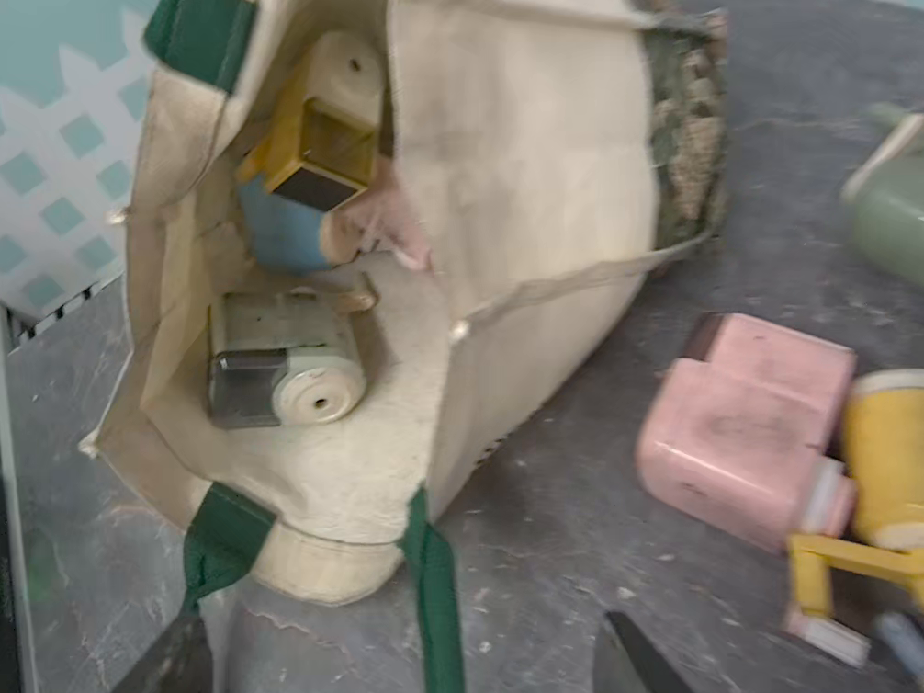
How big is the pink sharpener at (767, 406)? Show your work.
Real size ≈ 8.8 cm
Edges: (726, 531), (793, 330)
Apparent size = √((793 − 726)² + (531 − 330)²) = 212 px
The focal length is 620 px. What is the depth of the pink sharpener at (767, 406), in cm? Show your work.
Distance = focal length × real size / apparent size = 620 × 8.8 / 212 = 25.7 cm
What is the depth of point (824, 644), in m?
0.243
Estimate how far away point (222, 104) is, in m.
0.259
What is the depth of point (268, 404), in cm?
36.6
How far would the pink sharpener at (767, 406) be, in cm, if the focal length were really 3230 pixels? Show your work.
Distance = focal length × real size / apparent size = 3230 × 8.8 / 212 = 134.1 cm
